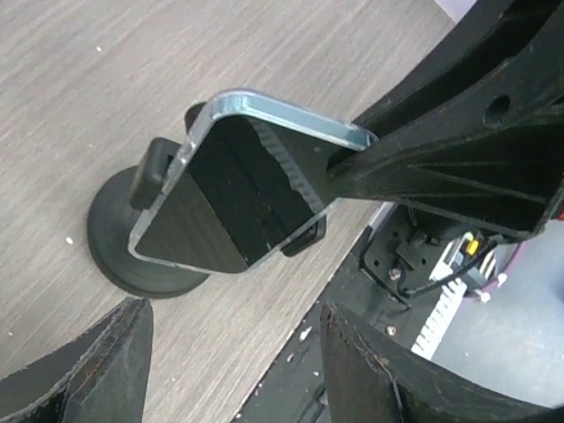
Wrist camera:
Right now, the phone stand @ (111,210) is 26.9 cm from the gripper tips.
